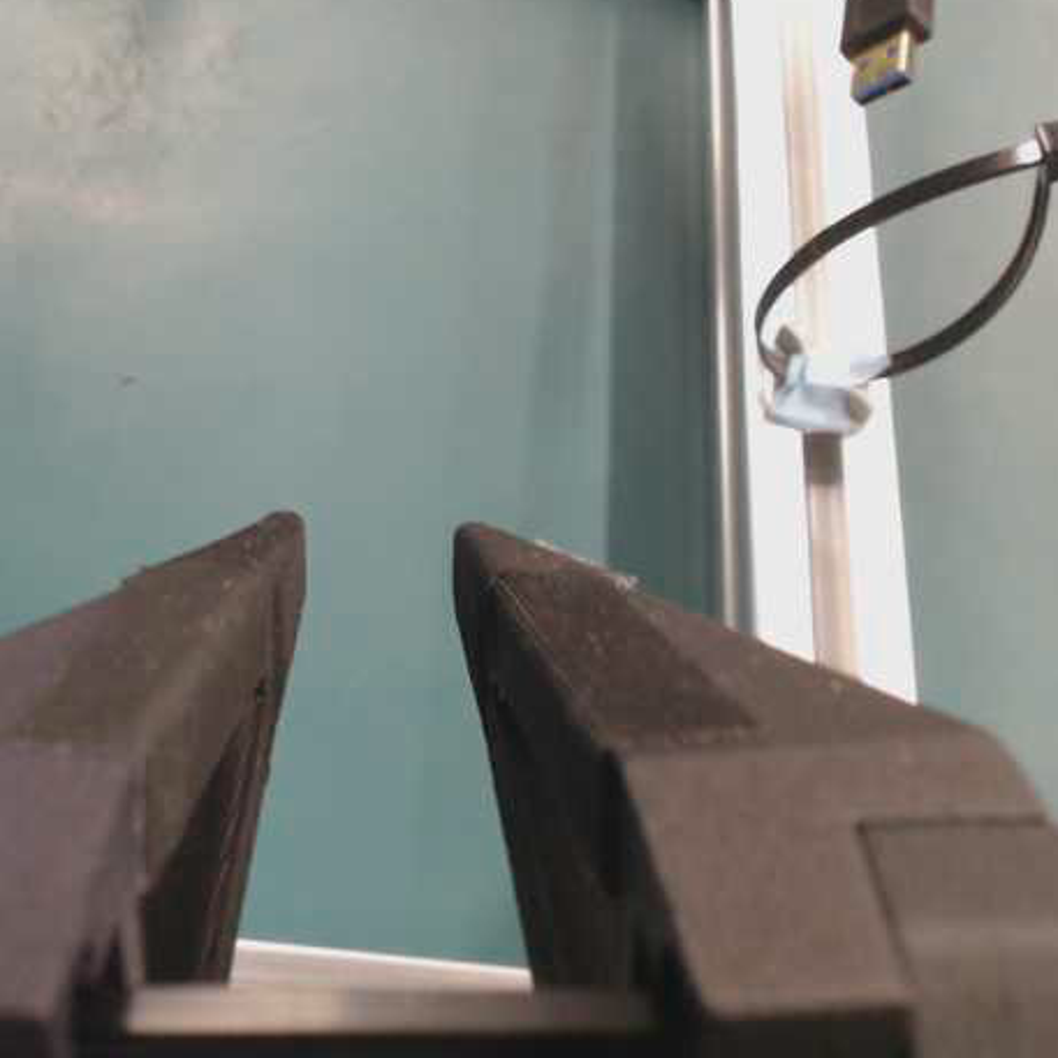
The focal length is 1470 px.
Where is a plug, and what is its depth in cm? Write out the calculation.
Position in the image: (883, 3)
Edges: (844, 20), (931, 31)
Span in pixels = sqrt((931 - 844)^2 + (31 - 20)^2) = 88 px
True span: about 1.5 cm
Depth = focal length * true span / span in pixels = 1470 * 1.5 / 88 = 25.1 cm
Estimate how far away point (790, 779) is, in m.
0.075
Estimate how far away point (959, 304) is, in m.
0.347
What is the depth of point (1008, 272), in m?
0.267
